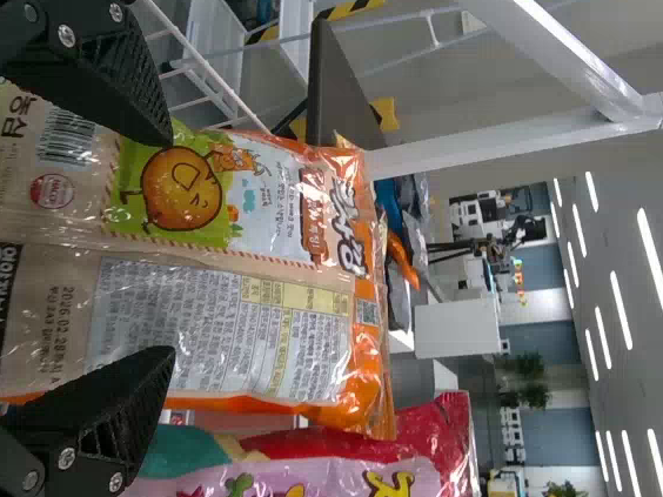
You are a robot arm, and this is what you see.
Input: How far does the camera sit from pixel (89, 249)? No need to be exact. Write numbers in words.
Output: Seven inches.
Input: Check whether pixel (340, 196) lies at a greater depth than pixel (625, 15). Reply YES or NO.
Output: NO.
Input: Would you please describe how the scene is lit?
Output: Brightly lit indoors, with ceiling strip lights
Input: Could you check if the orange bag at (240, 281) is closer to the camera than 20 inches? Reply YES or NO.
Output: YES.
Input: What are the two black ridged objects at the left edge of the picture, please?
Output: The gripper's fingers
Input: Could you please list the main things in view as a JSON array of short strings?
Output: ["black gripper fingers", "orange and beige snack bag", "pink and red snack bag", "white metal frame", "white wire rack", "ceiling lights", "green plants"]
